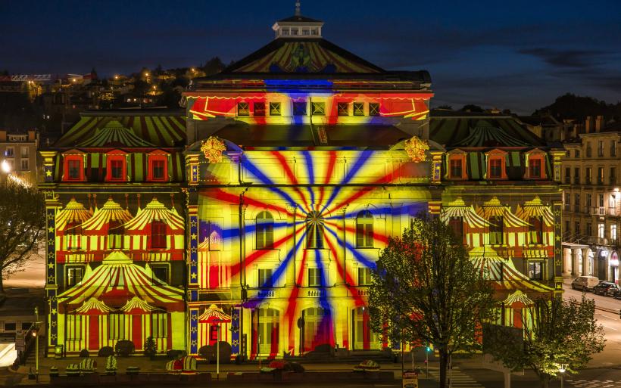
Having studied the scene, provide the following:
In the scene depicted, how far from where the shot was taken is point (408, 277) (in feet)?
257

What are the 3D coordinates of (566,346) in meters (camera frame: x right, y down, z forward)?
(16.16, 9.67, 71.19)

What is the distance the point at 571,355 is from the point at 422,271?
12.0m

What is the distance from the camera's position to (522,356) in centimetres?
7144

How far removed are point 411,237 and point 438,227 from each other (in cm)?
205

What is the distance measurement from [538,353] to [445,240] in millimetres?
10907

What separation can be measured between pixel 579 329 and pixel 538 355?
3062 millimetres

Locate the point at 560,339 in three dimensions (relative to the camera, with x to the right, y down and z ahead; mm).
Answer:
(15821, 9267, 71375)

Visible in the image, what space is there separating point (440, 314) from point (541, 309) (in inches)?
272

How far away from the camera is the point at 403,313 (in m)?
77.4

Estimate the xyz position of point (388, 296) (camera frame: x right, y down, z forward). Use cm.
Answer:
(539, 715, 7812)

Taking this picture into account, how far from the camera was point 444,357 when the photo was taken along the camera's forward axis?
7581cm

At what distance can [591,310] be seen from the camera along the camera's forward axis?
71312 millimetres

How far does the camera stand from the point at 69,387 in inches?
3123

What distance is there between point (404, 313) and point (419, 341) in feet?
7.92

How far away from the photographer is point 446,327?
250ft

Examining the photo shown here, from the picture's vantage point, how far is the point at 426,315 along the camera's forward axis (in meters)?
76.9

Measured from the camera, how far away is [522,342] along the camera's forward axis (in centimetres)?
7362
